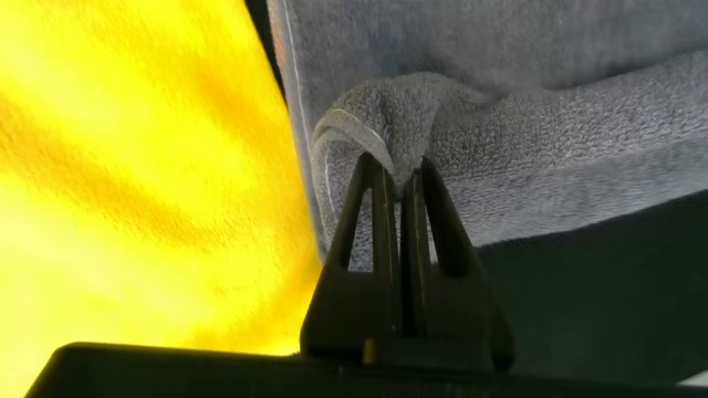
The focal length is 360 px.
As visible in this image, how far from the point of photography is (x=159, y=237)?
15.0 cm

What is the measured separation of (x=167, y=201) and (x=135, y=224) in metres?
0.016

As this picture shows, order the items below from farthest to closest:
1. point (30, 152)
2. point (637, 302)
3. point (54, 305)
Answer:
point (637, 302)
point (54, 305)
point (30, 152)

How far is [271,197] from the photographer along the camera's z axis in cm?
15.7

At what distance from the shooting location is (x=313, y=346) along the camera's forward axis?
0.239 ft

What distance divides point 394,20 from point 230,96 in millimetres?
73

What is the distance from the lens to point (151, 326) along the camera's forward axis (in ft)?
0.533

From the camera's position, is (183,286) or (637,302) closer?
(183,286)

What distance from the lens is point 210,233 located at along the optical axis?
6.13 inches

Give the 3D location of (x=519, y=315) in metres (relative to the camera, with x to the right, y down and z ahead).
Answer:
(0.113, 0.078, 0.234)

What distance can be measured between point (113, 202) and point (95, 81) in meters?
0.046

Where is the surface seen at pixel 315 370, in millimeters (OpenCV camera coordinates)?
(-5, 26, 54)

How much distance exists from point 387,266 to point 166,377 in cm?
5.3

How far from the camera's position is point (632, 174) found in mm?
180

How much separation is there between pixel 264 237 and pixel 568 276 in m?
0.199

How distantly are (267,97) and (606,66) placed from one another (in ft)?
0.553

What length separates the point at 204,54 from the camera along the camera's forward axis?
13.2 cm

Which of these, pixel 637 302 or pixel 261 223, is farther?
pixel 637 302

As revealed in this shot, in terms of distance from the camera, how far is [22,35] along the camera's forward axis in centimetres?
11.8

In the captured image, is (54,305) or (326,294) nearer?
(326,294)

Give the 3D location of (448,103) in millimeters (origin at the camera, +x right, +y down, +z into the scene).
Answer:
(46, -42, 161)

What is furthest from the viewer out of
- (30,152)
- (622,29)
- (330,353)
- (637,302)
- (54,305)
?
(637,302)

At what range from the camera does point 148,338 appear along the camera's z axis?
0.538 feet
